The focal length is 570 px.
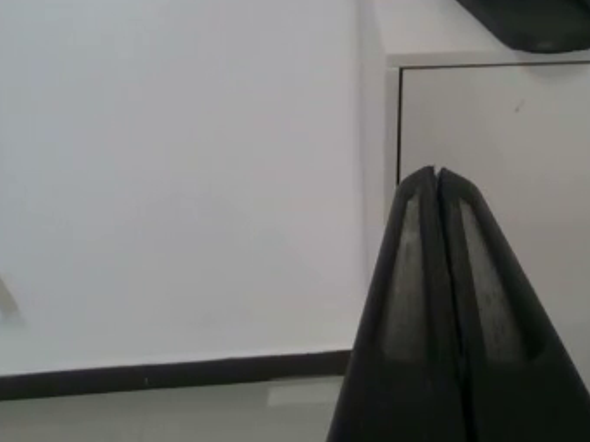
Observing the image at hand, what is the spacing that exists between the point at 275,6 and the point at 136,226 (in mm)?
317

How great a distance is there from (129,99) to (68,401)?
1.744ft

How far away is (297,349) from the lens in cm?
86.4

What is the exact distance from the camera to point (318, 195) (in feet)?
2.19

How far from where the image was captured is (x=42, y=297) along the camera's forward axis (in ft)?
2.59

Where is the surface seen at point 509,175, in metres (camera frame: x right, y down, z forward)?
(0.141, -0.030, 0.354)

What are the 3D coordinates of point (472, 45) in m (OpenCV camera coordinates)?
(0.099, -0.098, 0.301)

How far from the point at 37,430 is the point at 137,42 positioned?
61.8cm

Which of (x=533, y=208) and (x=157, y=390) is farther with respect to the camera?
(x=157, y=390)

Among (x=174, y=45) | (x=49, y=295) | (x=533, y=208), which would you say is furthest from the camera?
(x=49, y=295)

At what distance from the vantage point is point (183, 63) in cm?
57.8

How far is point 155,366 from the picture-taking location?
877 millimetres

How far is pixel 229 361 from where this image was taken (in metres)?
0.87

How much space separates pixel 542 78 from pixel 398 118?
87 mm

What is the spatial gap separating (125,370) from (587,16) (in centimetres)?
78.7

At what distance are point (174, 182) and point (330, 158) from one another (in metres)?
0.18

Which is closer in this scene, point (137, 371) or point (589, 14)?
point (589, 14)

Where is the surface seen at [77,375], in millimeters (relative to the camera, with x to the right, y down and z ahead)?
(-312, 225, 886)

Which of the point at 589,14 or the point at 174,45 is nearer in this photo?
the point at 589,14

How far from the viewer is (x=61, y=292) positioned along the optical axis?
0.78 m

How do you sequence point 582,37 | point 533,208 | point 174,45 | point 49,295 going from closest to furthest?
point 582,37 → point 533,208 → point 174,45 → point 49,295

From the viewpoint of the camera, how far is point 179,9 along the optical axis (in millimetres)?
546

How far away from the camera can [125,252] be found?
735 mm
